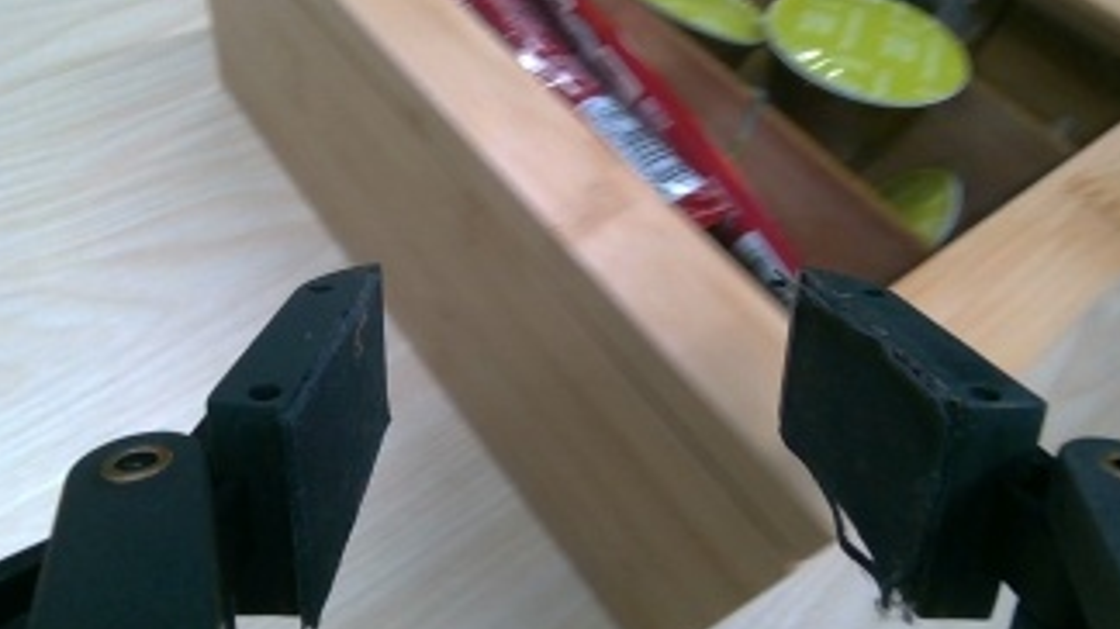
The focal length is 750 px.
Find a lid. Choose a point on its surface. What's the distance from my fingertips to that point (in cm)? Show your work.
Where the fingertips would meet: pixel (589, 337), depth ~ 11.4 cm
Lid: pixel (869, 46), depth ~ 19.6 cm
Forward = object depth - fingertip depth = 19.6 - 11.4 = 8.2 cm
Right of the fingertips ~ 8.1 cm
Down from the fingertips ~ -7.1 cm
Distance = sqrt(forward**2 + right**2 + down**2) = sqrt(8.2**2 + 8.1**2 + (-7.1)**2) = 13.5 cm
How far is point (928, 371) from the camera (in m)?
0.073
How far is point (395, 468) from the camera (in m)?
0.190
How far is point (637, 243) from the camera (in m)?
0.132
